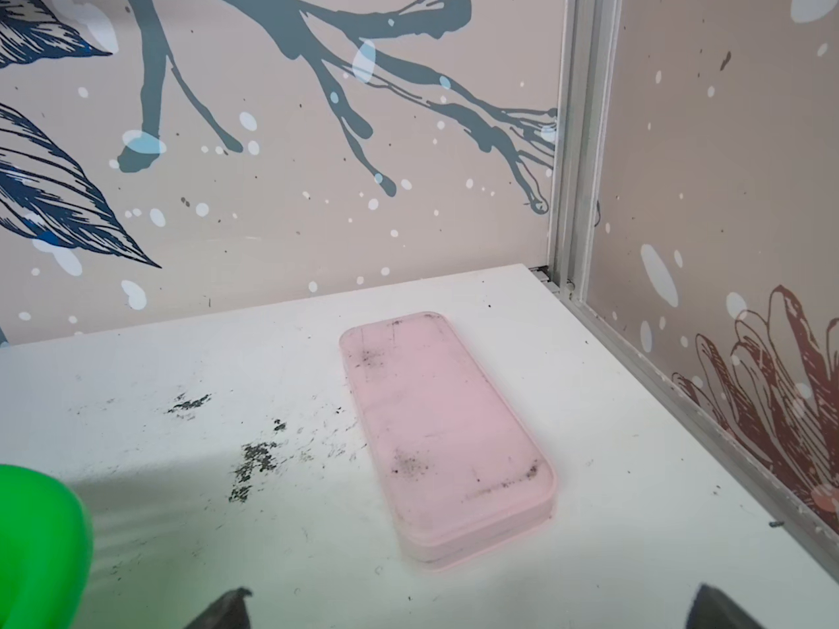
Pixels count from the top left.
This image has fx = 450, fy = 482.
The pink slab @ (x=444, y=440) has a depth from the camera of 25.6 centimetres.
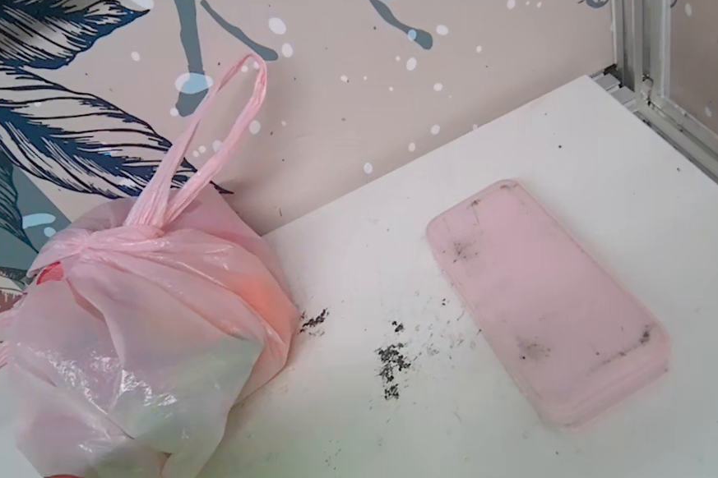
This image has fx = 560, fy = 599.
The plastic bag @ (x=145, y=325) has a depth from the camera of 35.8 centimetres.
